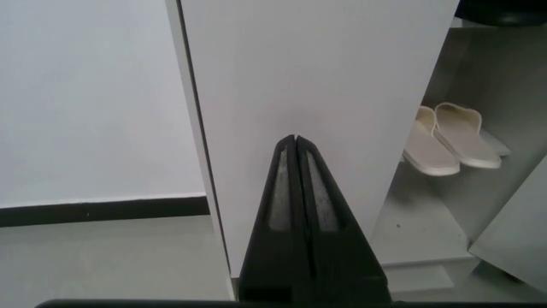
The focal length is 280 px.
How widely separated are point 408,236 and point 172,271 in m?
0.489

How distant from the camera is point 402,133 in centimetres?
29.9

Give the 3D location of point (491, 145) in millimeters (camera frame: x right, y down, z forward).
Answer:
(333, -18, 425)

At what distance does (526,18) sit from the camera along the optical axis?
25.9 centimetres

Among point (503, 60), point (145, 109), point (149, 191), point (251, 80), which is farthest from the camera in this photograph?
point (149, 191)

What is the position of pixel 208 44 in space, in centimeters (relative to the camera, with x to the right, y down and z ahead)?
(-5.0, -8.7, 21.8)

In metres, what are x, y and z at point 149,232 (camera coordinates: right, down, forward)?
(-0.295, 0.180, 0.675)

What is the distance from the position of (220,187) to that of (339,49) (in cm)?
18.8

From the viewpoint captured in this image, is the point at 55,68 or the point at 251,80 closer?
the point at 251,80

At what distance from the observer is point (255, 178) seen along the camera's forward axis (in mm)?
314

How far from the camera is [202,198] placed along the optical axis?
0.674 m

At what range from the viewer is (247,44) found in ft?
0.728

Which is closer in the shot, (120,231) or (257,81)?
(257,81)

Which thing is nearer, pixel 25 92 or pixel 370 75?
pixel 370 75

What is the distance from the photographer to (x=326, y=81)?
0.251 m

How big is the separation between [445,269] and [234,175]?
1.745ft

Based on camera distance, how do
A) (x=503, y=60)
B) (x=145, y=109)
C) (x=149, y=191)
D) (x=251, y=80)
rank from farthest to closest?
(x=149, y=191), (x=145, y=109), (x=503, y=60), (x=251, y=80)

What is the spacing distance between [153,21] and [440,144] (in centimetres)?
47.2

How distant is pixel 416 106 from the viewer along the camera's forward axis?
0.917ft

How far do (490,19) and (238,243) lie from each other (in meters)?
0.375

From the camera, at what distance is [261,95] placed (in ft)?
0.824

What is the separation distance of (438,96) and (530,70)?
0.575ft

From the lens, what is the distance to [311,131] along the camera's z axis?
0.282 m
